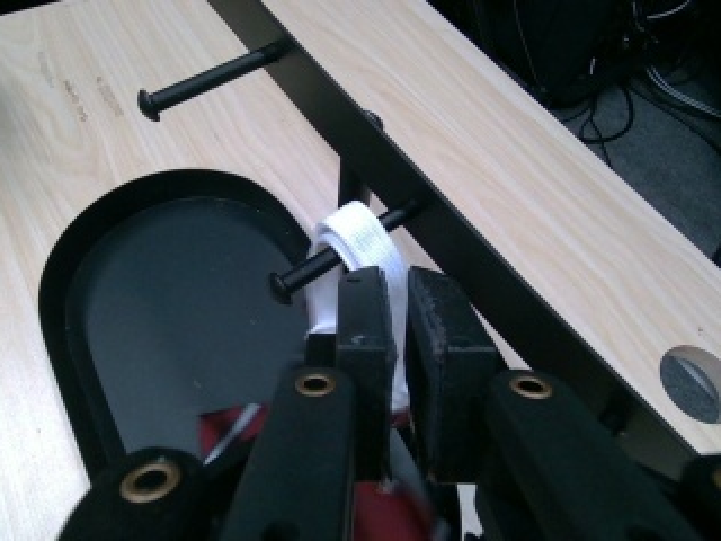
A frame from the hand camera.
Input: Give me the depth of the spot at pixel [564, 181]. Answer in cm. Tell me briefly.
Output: That's 38.2 centimetres.
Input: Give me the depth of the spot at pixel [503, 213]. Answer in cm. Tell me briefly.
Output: That's 36.1 centimetres.
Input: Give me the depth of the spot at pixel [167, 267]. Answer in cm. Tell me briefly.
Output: That's 30.9 centimetres.
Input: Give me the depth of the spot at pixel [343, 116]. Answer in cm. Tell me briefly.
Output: That's 12.9 centimetres.
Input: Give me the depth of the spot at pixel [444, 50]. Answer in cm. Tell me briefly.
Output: That's 45.0 centimetres.
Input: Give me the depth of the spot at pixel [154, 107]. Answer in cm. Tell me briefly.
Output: That's 13.0 centimetres.
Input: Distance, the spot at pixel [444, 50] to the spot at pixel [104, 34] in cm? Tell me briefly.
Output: Somewhere around 30.4 centimetres.
